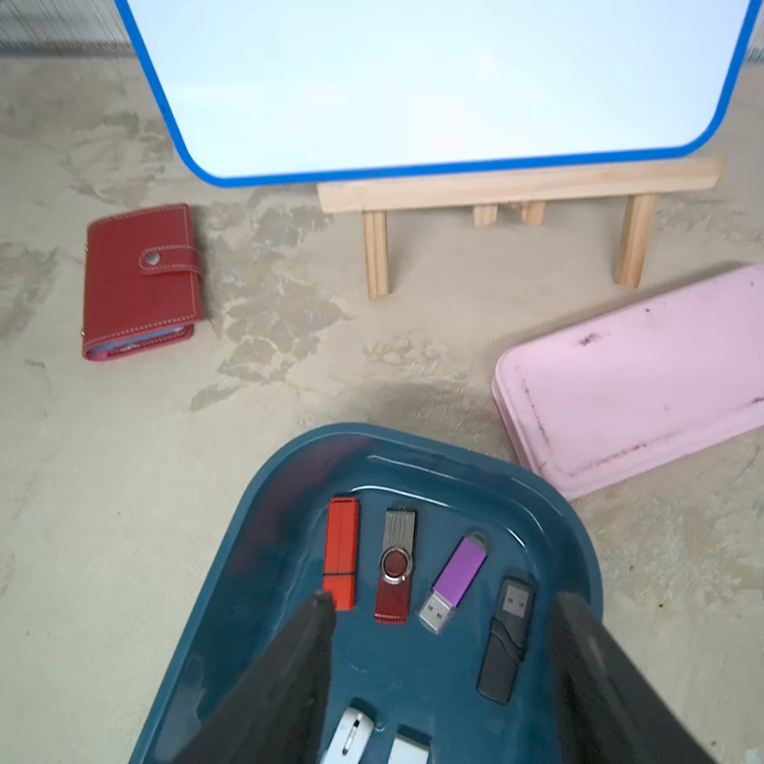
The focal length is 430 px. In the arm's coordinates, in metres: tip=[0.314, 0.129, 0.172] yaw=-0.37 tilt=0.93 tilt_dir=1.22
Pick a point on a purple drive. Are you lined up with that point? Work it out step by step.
Purple drive: pixel (468, 558)
Going straight down, the gripper lands at: (450, 615)
Error right in the picture ≈ 0.011 m
Error up in the picture ≈ 0.027 m
Picture right, in the arm's axes = (cos(yaw), sin(yaw)) = (cos(-0.37), sin(-0.37)) = (0.932, -0.362)
Picture up, in the arm's axes = (-sin(yaw), cos(yaw)) = (0.362, 0.932)
Move = error right × picture right + error up × picture up = 0.011 × (0.932, -0.362) + 0.027 × (0.362, 0.932) = (0.020, 0.021) m
Target = tip + move = (0.314, 0.129) + (0.020, 0.021) = (0.334, 0.150) m
Distance to move = √(0.020² + 0.021²) = 0.029 m
Lined up (within 0.02 m)? 0.029 ≥ 0.02, so no
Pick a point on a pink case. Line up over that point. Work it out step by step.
Pink case: pixel (655, 380)
Going straight down, the gripper lands at: (450, 615)
Error right in the picture ≈ 0.121 m
Error up in the picture ≈ 0.117 m
Picture right, in the arm's axes = (cos(yaw), sin(yaw)) = (cos(-0.37), sin(-0.37)) = (0.932, -0.362)
Picture up, in the arm's axes = (-sin(yaw), cos(yaw)) = (0.362, 0.932)
Move = error right × picture right + error up × picture up = 0.121 × (0.932, -0.362) + 0.117 × (0.362, 0.932) = (0.155, 0.065) m
Target = tip + move = (0.314, 0.129) + (0.155, 0.065) = (0.469, 0.194) m
Distance to move = √(0.155² + 0.065²) = 0.168 m
Lined up already (within 0.02 m)? 0.168 ≥ 0.02, so no
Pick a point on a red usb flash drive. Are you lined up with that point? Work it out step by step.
Red usb flash drive: pixel (345, 507)
Going straight down, the gripper lands at: (450, 615)
Error right in the picture ≈ -0.061 m
Error up in the picture ≈ 0.052 m
Picture right, in the arm's axes = (cos(yaw), sin(yaw)) = (cos(-0.37), sin(-0.37)) = (0.932, -0.362)
Picture up, in the arm's axes = (-sin(yaw), cos(yaw)) = (0.362, 0.932)
Move = error right × picture right + error up × picture up = -0.061 × (0.932, -0.362) + 0.052 × (0.362, 0.932) = (-0.038, 0.071) m
Target = tip + move = (0.314, 0.129) + (-0.038, 0.071) = (0.276, 0.200) m
Distance to move = √((-0.038)² + 0.071²) = 0.081 m
Lined up (within 0.02 m)? 0.081 ≥ 0.02, so no
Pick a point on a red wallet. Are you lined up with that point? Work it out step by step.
Red wallet: pixel (141, 261)
Going straight down, the gripper lands at: (450, 615)
Error right in the picture ≈ -0.225 m
Error up in the picture ≈ 0.212 m
Picture right, in the arm's axes = (cos(yaw), sin(yaw)) = (cos(-0.37), sin(-0.37)) = (0.932, -0.362)
Picture up, in the arm's axes = (-sin(yaw), cos(yaw)) = (0.362, 0.932)
Move = error right × picture right + error up × picture up = -0.225 × (0.932, -0.362) + 0.212 × (0.362, 0.932) = (-0.133, 0.279) m
Target = tip + move = (0.314, 0.129) + (-0.133, 0.279) = (0.181, 0.408) m
Distance to move = √((-0.133)² + 0.279²) = 0.309 m
Lined up (within 0.02 m)? 0.309 ≥ 0.02, so no
